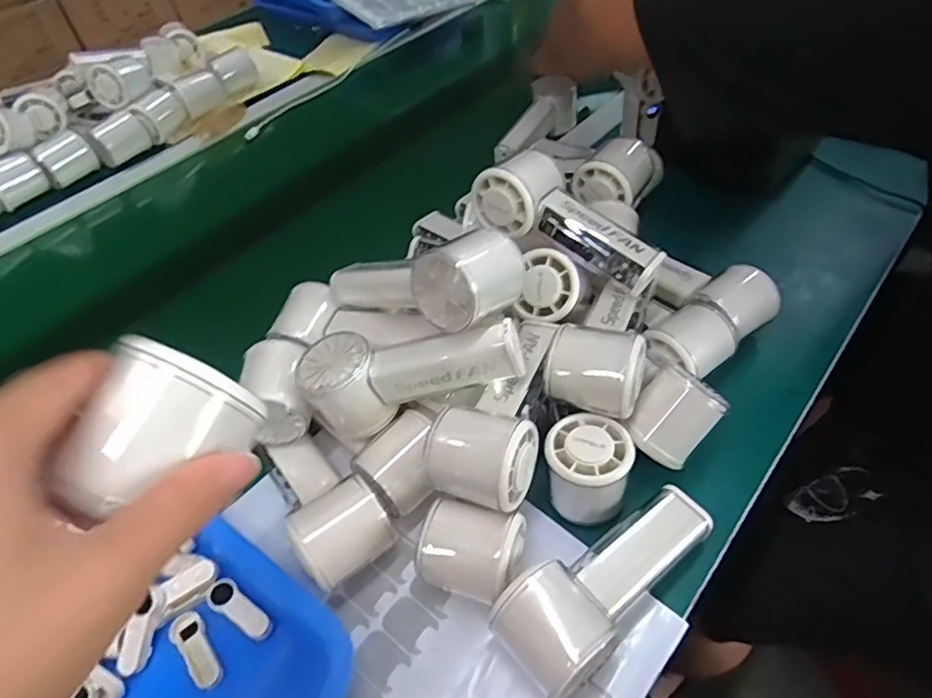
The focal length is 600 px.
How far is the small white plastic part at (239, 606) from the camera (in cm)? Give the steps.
Endpoints: (213, 584), (265, 637)
True span ≈ 4.8 cm
Span in pixels = √((265 − 213)² + (637 − 584)²) = 74 px
Distance = focal length × true span ÷ span in pixels = 600 × 4.8 ÷ 74 = 38.9 cm
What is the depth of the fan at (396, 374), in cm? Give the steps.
Endpoints: (307, 403), (512, 320)
True span ≈ 15.2 cm
Span in pixels = √((512 − 307)² + (403 − 320)²) = 221 px
Distance = focal length × true span ÷ span in pixels = 600 × 15.2 ÷ 221 = 41.3 cm
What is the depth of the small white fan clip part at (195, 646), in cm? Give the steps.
Endpoints: (179, 616), (215, 685)
True span ≈ 4.9 cm
Span in pixels = √((215 − 179)² + (685 − 616)²) = 78 px
Distance = focal length × true span ÷ span in pixels = 600 × 4.9 ÷ 78 = 37.7 cm
